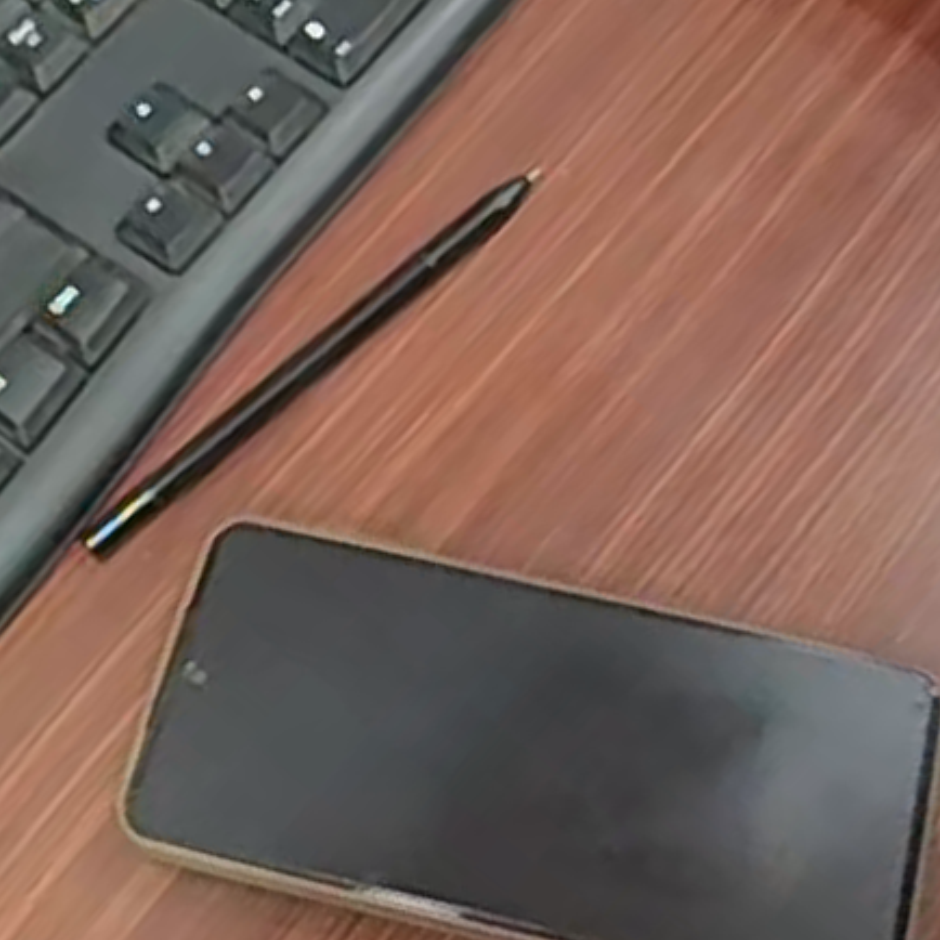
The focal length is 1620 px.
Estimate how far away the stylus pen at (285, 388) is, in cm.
37.6
